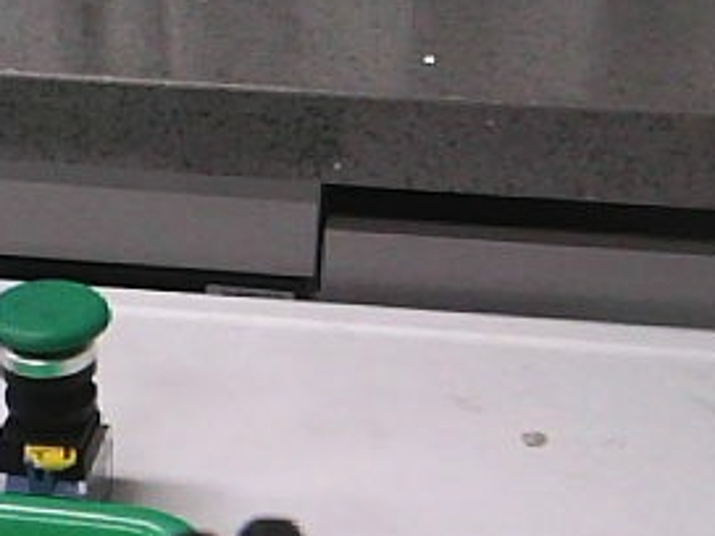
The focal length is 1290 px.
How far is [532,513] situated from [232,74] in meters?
0.214

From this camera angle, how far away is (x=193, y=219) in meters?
0.557

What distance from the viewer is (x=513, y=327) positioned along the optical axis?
1.809 feet

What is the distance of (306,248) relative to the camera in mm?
563

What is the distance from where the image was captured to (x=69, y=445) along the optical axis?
38.7cm

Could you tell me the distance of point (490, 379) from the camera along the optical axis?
0.514 meters

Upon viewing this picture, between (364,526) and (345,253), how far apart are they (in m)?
0.163

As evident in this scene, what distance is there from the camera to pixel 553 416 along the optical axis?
49.2 centimetres

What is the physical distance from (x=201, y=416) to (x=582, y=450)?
138 millimetres

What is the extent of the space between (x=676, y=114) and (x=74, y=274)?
0.860 feet

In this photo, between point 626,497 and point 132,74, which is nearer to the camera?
point 626,497

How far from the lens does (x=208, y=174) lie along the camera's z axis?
52.9cm

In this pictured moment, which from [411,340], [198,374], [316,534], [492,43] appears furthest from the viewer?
[492,43]

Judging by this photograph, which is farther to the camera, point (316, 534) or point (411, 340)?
point (411, 340)

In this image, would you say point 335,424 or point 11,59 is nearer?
point 335,424

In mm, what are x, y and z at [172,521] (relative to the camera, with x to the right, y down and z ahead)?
(-54, 74, 375)

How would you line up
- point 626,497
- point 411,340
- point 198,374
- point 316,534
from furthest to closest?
point 411,340 > point 198,374 > point 626,497 > point 316,534

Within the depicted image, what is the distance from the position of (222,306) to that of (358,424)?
0.338ft

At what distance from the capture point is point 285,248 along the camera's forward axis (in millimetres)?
563

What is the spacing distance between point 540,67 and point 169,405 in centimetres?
21.5

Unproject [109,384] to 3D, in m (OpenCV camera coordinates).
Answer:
(-0.096, 0.045, 0.492)

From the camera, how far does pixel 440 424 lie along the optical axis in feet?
1.586

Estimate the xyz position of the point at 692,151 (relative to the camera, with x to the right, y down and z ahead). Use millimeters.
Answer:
(127, -45, 515)
